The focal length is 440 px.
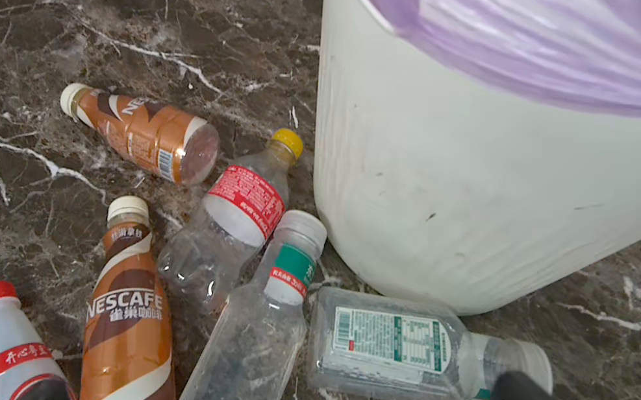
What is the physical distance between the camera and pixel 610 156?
6.28 inches

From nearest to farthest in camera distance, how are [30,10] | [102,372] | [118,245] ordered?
[102,372], [118,245], [30,10]

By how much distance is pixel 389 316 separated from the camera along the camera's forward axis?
1.015 ft

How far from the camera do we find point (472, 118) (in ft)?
0.561

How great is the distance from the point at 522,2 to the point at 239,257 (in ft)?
0.838

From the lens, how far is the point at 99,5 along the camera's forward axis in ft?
1.621

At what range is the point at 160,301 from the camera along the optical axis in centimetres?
31.0

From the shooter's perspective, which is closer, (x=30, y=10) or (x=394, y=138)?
(x=394, y=138)

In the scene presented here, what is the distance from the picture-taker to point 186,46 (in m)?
0.478

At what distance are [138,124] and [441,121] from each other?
26.9 centimetres

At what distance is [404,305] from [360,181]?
3.79 inches

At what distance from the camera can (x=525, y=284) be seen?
0.955 ft

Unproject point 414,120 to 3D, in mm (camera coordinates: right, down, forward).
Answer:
(41, -34, 195)

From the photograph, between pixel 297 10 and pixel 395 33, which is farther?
pixel 297 10

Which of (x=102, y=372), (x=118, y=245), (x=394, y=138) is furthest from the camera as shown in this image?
(x=118, y=245)

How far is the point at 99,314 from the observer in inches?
11.37

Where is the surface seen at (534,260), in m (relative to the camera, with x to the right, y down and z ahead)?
(0.113, 0.029, 0.249)

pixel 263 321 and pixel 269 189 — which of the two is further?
pixel 269 189

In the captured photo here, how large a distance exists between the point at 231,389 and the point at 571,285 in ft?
0.975

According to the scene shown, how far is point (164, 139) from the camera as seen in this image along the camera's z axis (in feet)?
1.140

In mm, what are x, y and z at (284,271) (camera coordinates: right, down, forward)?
(-28, 47, 323)

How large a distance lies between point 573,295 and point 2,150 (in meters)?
0.532

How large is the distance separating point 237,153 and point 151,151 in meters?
0.092
